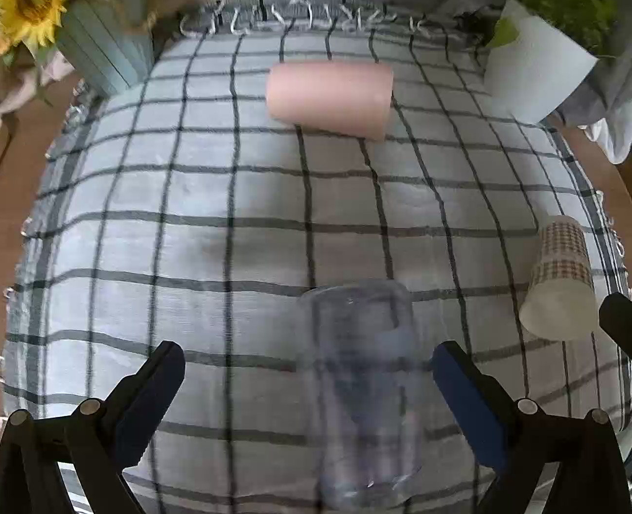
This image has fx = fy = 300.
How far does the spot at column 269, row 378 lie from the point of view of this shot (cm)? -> About 19 cm.
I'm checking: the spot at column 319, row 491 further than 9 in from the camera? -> No.
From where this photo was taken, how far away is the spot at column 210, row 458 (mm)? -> About 161 mm.
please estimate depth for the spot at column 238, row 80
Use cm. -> About 30 cm.
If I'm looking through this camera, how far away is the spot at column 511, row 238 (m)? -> About 0.24 m.
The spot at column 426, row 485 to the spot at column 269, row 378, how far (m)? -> About 0.14 m.
